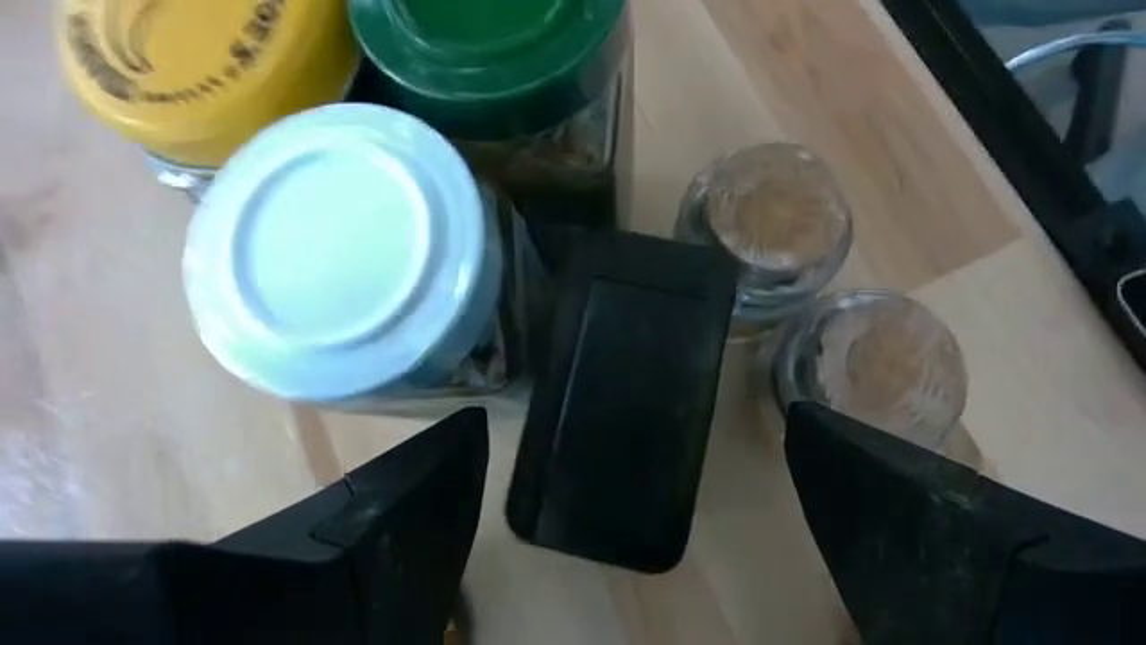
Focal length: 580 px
**Say the depth of the black tin.**
9.6 cm.

**Along whichever side is longest, how long is the black tin?**
5.4 cm.

**I'm curious how wide the black tin is.**
2.9 cm.

**From this photo, how wide is the white-lidded jar at 339,253?**
4.5 cm.

**Let me know the depth of the green-lidded jar at 486,54.**
8.6 cm.

